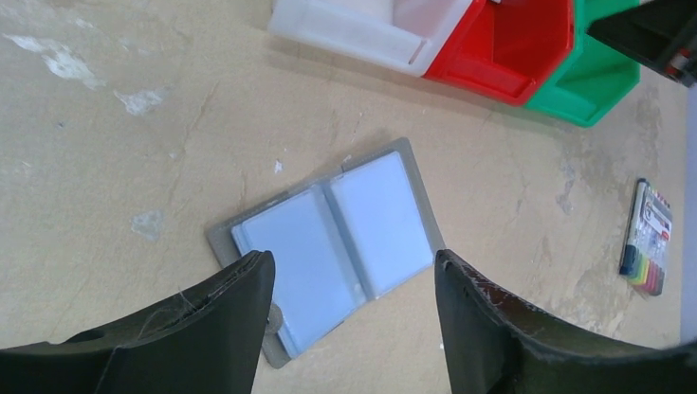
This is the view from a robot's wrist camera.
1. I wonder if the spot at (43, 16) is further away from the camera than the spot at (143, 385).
Yep.
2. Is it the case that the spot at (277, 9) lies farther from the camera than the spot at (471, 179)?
Nope.
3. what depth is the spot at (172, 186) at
It's 242 mm away.
